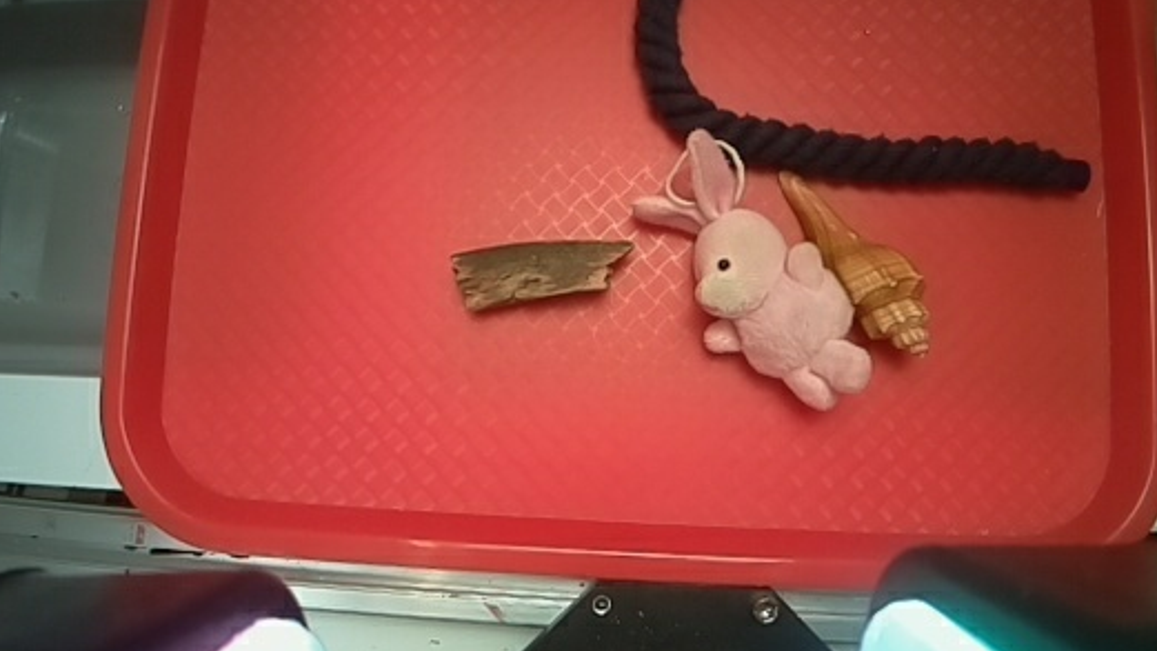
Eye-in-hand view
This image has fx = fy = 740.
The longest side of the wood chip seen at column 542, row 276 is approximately 6.5 cm.
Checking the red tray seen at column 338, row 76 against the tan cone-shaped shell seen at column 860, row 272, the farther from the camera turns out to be the red tray.
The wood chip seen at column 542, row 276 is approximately 2.2 cm in width.
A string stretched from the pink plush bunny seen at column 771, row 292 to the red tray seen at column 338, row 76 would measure 19.6 cm.
